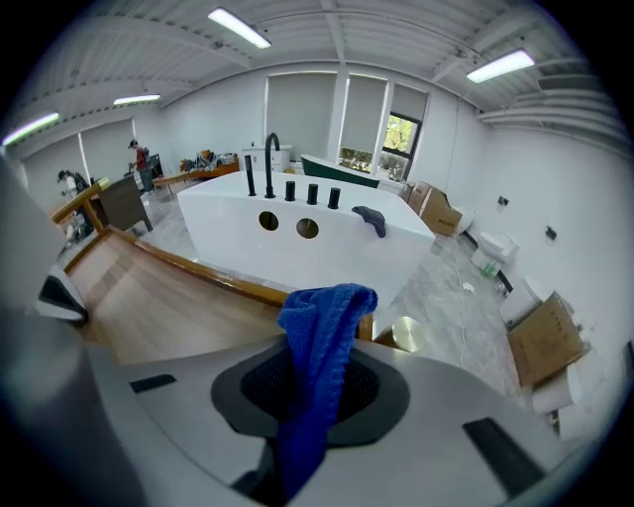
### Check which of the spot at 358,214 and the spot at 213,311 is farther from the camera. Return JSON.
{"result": "spot at 358,214"}

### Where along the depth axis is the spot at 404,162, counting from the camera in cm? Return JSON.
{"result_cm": 286.3}

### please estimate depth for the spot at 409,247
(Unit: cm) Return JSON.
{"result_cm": 62.8}

